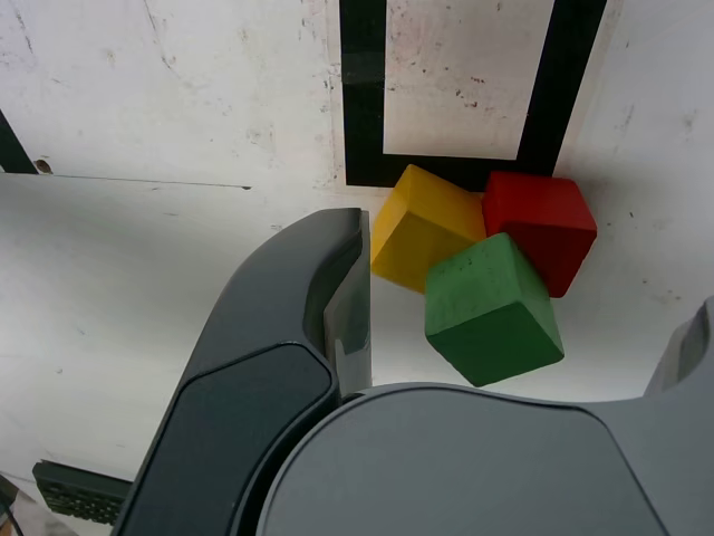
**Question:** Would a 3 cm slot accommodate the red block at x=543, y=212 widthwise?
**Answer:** No.

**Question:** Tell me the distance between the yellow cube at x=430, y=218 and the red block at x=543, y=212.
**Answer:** 4.6 cm.

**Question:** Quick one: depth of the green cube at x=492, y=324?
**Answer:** 15.9 cm.

